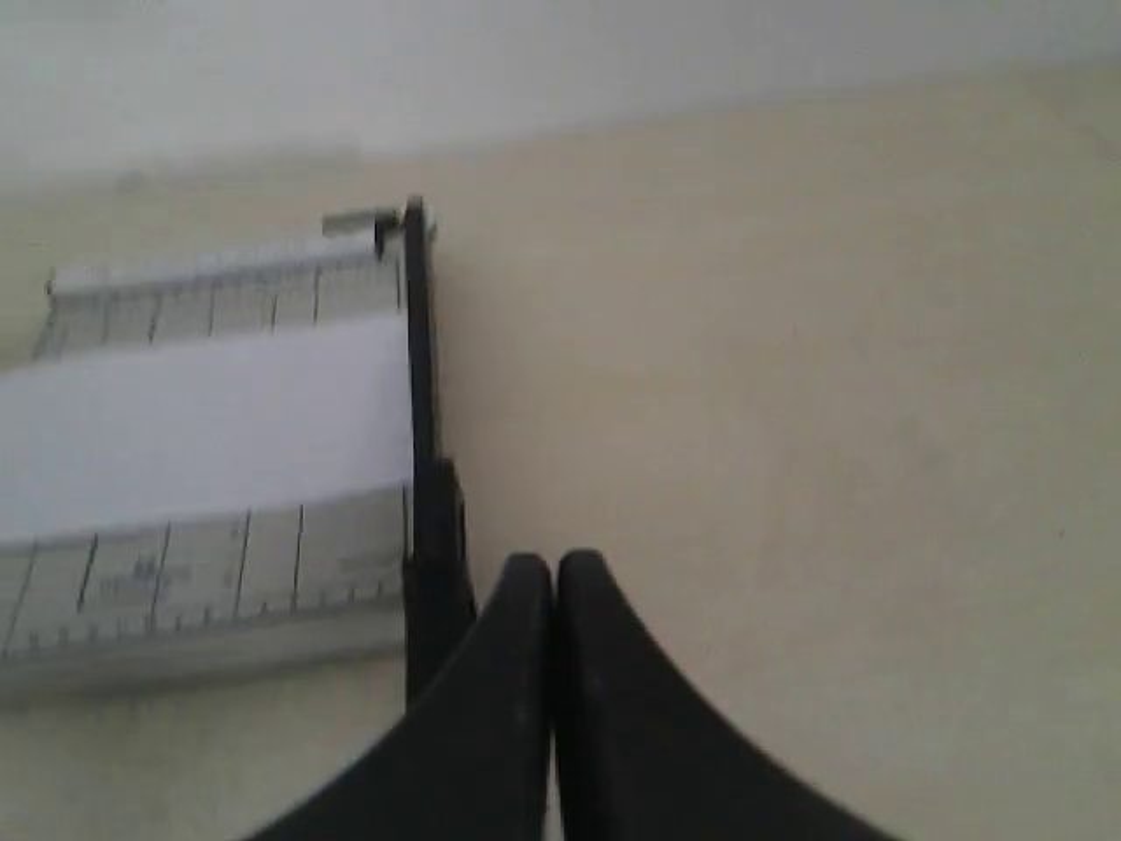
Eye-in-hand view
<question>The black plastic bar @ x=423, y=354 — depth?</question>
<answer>39.5 centimetres</answer>
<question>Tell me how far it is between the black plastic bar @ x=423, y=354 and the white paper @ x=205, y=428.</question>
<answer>9.8 centimetres</answer>
